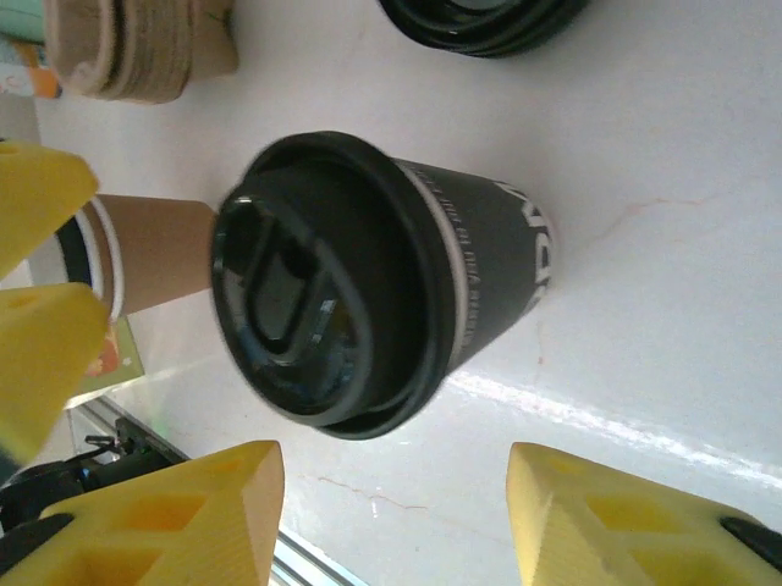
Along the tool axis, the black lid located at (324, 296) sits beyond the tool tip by 3.5 cm.
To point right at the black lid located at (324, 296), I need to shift 1.7 cm to the left and 1.9 cm up.
